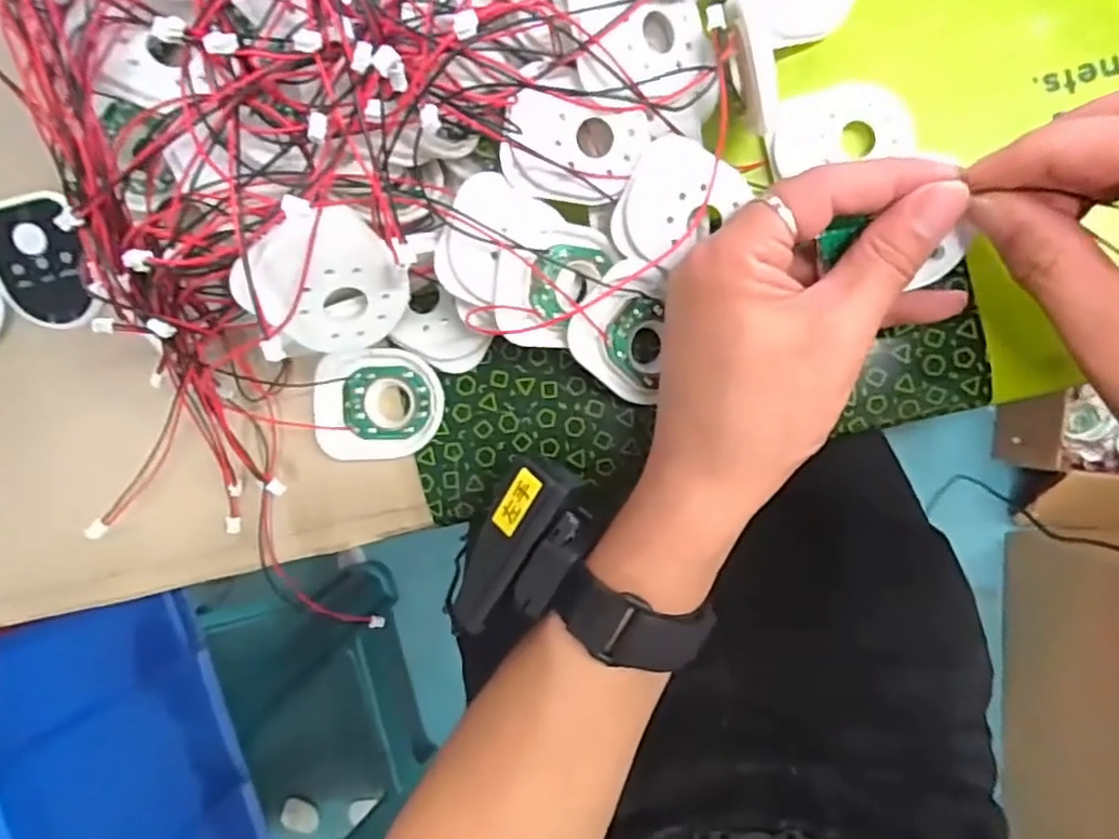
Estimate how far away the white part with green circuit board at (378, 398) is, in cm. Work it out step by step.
Edge pixels: (312, 405), (444, 405)
Real span ≈ 5.8 cm
Apparent span = 444 - 312 = 132 px
Focal length ≈ 690 px
Depth = focal length * real span / apparent span = 690 * 5.8 / 132 = 30.3 cm
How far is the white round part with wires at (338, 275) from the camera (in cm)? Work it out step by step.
Edge pixels: (270, 230), (382, 340)
Real span ≈ 5.3 cm
Apparent span = sqrt((382 - 270)^2 + (340 - 230)^2) = 157 px
Depth = focal length * real span / apparent span = 690 * 5.3 / 157 = 23.3 cm
